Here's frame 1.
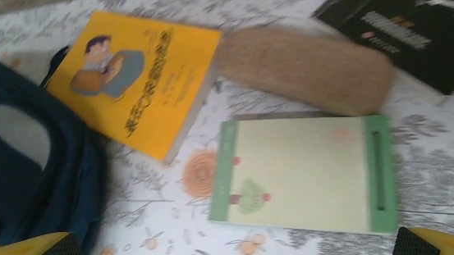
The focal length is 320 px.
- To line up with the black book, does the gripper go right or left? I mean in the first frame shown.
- Right.
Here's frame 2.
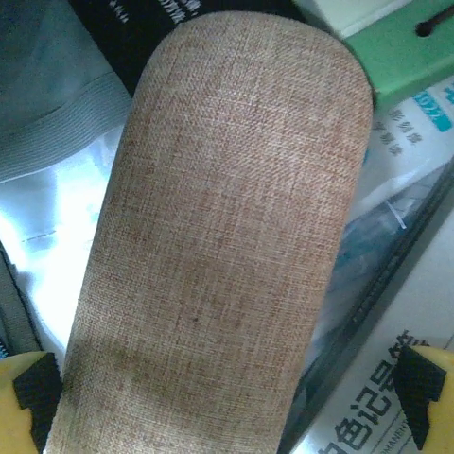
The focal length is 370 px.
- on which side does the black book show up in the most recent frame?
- Left.
